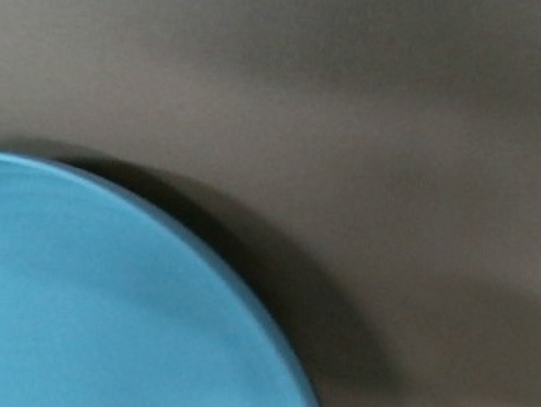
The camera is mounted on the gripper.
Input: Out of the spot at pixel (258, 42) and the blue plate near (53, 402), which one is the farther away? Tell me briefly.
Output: The blue plate near (53, 402) is more distant.
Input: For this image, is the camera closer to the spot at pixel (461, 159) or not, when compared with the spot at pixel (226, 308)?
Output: Yep
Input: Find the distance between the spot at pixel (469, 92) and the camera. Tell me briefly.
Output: Estimated at 180 mm.
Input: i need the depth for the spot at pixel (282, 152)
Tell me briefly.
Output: Maybe 204 mm.
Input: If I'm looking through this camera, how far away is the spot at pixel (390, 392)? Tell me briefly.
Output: Roughly 213 mm.
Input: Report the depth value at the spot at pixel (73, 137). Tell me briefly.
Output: Its depth is about 231 mm.
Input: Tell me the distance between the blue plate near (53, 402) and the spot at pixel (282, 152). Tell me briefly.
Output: Straight line: 134 mm.
